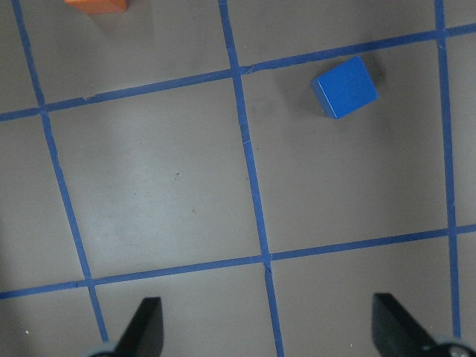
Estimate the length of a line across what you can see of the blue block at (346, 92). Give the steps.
True size ≈ 4.9 cm
Opposite edges: (334, 67), (355, 110)
Apparent size = √((355 - 334)² + (110 - 67)²) = 48 px
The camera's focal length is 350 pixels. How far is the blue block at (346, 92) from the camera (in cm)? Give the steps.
Depth = focal length · true size / apparent size = 350 · 4.9 / 48 = 35.7 cm
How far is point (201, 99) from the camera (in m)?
0.42
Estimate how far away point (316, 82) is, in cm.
37.2
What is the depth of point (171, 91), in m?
0.42
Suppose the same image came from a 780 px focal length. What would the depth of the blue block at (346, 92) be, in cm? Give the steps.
Depth = focal length · true size / apparent size = 780 · 4.9 / 48 = 79.6 cm
